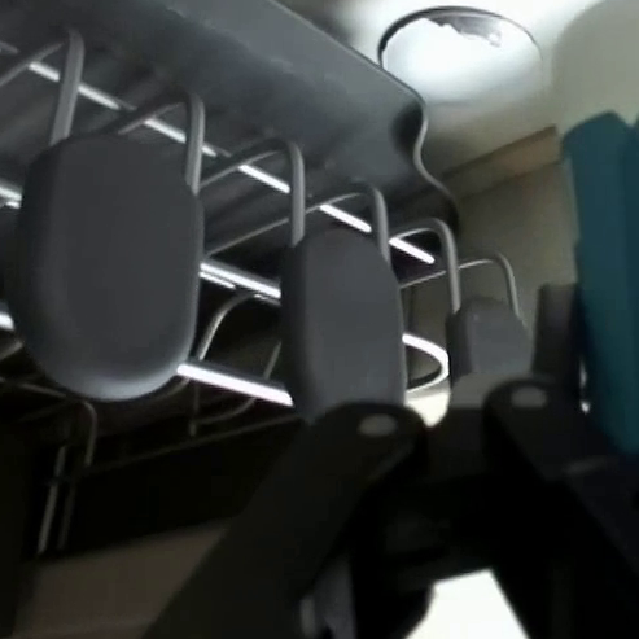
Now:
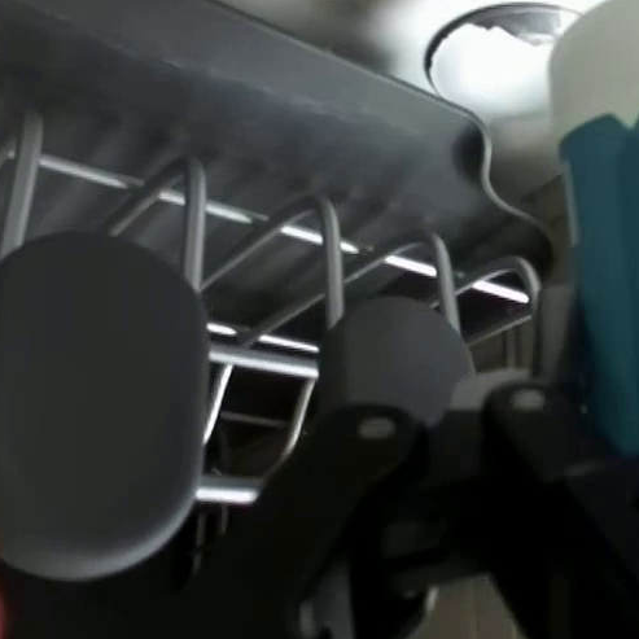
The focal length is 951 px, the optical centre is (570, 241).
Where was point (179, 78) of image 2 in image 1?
[177, 24]
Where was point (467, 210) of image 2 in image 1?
[392, 176]
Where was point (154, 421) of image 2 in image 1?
[165, 290]
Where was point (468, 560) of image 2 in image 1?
on the gripper
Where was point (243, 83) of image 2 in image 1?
[230, 37]
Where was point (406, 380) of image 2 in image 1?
[349, 296]
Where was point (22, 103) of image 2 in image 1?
[30, 23]
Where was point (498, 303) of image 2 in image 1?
[408, 259]
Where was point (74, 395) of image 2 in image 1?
[107, 258]
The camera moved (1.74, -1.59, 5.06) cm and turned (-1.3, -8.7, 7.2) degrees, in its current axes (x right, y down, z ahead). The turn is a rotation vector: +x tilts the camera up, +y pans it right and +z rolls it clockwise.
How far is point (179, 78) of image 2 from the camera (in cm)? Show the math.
Match in image 1: (177, 24)
Lens distortion: small
Corrected for the turn = (177, 24) rotated by (1.3, 8.7, -7.2) degrees = (312, 53)
Shift in x = 312 - 179 = 133 px
Pixels from centre = 312 - 570 = -258 px
Depth = (focal length * move right - pixels from centre * move ahead) / shift = (951 * 1.74 - (-258) * 5.06) / 133 = (1654.74 - (-1305.48)) / 133 = 2960.22 / 133 = 22.3 cm
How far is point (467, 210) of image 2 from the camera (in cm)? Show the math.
Match in image 1: (392, 176)
Lens distortion: small
Corrected for the turn = (392, 176) rotated by (1.3, 8.7, -7.2) degrees = (530, 169)
Shift in x = 530 - 467 = 63 px
Pixels from centre = 530 - 570 = -40 px
Depth = (focal length * move right - pixels from centre * move ahead) / shift = (951 * 1.74 - (-40) * 5.06) / 63 = (1654.74 - (-202.4)) / 63 = 1857.14 / 63 = 29.5 cm
